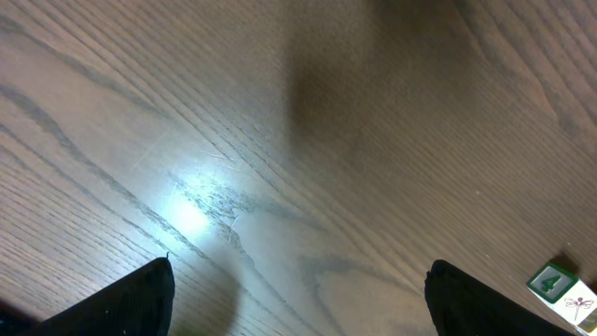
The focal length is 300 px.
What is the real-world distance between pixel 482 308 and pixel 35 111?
0.929 ft

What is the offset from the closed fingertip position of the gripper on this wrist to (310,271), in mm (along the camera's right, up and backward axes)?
(9, -51, -156)

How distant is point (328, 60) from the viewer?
0.727 ft

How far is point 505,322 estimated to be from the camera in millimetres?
61

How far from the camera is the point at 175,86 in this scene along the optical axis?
21.8cm

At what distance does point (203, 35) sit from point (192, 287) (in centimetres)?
19.5

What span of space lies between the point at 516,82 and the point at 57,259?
1.265ft

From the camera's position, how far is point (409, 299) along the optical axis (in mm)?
263

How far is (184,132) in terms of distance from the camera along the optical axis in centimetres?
22.4

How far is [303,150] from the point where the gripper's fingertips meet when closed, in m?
0.145

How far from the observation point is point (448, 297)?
0.082 m

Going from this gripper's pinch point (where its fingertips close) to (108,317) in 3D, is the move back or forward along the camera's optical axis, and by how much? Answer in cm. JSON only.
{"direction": "back", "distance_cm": 3.0}

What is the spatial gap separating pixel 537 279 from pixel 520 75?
0.176 metres

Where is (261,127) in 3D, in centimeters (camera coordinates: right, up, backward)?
(-2.9, 3.1, -22.7)

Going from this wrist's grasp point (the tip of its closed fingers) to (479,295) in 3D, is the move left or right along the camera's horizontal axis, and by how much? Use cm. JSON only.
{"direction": "right", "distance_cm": 4.3}

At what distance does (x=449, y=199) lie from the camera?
248 mm

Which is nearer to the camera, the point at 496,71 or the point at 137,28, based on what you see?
the point at 137,28

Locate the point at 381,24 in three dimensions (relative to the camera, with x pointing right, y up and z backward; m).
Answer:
(0.059, 0.105, -0.219)

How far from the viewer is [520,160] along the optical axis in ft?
0.807

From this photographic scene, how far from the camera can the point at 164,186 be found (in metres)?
0.230

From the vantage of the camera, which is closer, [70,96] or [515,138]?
[70,96]

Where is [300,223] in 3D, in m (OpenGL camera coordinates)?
(0.000, -0.044, -0.243)

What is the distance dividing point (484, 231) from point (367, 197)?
10.8cm

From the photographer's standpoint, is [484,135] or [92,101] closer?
[92,101]

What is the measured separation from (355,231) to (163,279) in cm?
18.0
